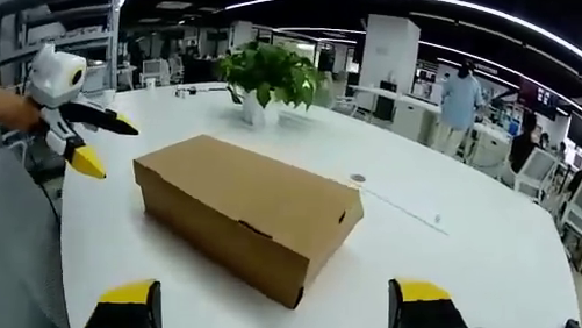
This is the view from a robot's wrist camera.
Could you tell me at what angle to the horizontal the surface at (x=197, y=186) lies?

1 degree.

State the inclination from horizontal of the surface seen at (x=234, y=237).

88 degrees.

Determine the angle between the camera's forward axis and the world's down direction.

66 degrees.

